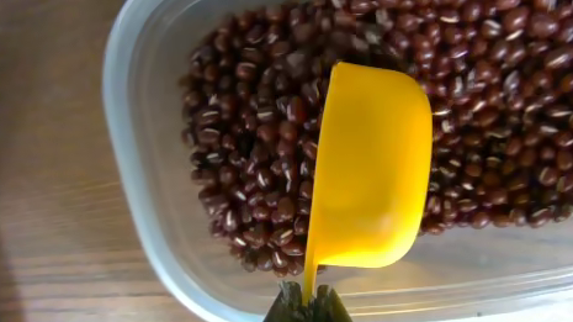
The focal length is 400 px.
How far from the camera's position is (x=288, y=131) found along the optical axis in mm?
134

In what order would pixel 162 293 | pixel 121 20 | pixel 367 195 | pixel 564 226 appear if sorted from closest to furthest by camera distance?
1. pixel 367 195
2. pixel 121 20
3. pixel 564 226
4. pixel 162 293

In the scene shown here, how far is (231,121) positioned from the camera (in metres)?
0.144

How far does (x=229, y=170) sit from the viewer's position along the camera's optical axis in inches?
5.70

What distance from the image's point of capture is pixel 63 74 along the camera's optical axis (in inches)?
9.13

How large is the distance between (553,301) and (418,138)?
0.377 ft

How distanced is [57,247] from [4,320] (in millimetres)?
77

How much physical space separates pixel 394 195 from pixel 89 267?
213mm

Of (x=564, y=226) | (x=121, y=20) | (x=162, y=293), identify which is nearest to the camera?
(x=121, y=20)

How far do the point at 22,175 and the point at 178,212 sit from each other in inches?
5.92

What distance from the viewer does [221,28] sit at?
0.138 meters

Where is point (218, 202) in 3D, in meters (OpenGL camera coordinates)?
(-0.024, -0.015, -0.148)

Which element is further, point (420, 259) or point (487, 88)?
point (420, 259)

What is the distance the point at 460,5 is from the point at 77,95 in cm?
20.4

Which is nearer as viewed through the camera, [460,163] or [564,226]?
[460,163]

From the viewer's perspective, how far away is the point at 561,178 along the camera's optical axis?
11.9cm

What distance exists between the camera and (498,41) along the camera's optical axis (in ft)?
0.389

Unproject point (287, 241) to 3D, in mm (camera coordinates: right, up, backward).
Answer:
(1, -28, -142)

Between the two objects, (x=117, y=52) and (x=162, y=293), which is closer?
(x=117, y=52)

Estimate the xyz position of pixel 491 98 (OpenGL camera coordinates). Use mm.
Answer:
(65, 20, -122)

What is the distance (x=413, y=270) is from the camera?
7.04 inches

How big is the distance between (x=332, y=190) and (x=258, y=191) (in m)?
0.051

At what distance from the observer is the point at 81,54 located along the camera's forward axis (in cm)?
22.5
